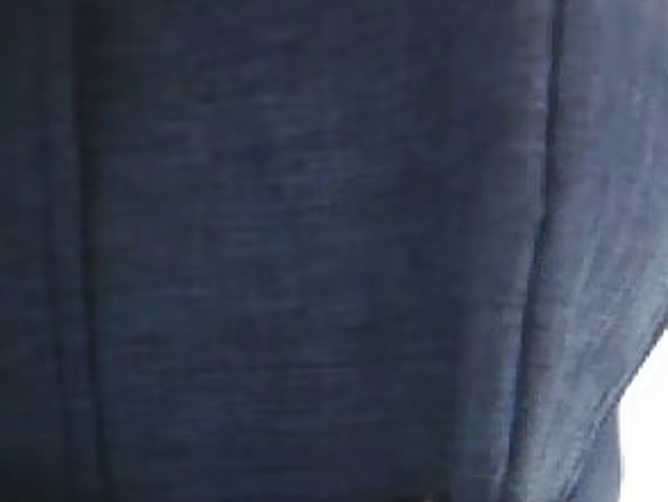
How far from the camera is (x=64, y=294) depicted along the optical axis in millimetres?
139

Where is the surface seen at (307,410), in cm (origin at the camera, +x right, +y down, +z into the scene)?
(-0.3, 1.9, 13.0)

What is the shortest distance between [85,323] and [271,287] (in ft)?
0.08

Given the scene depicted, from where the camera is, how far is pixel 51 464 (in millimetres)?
141

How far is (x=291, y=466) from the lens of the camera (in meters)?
0.13

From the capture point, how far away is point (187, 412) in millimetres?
135

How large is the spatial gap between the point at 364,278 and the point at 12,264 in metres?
0.04

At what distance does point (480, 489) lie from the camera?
10.8cm

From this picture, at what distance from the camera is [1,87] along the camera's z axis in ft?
0.46

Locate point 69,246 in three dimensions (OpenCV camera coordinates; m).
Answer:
(-0.031, 0.000, 0.139)

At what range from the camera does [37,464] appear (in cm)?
14.1

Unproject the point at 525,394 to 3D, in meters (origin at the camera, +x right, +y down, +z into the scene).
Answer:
(0.019, 0.014, 0.111)

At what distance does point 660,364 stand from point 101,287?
37.5 centimetres

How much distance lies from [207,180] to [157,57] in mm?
16

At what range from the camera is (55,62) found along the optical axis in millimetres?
137

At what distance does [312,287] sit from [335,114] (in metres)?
0.02

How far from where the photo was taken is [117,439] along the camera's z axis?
138 mm
